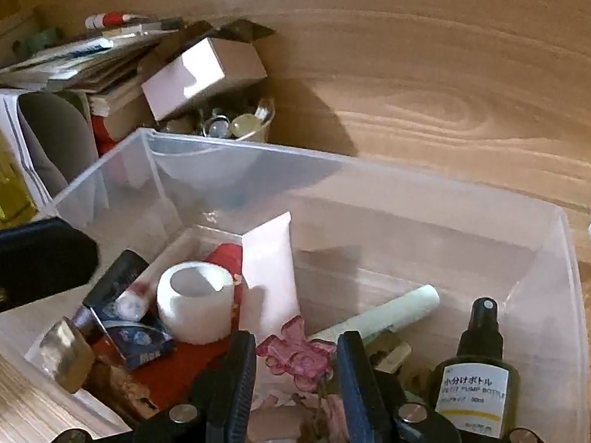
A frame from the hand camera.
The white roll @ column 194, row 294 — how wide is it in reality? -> about 3.6cm
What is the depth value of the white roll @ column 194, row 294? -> about 18.0cm
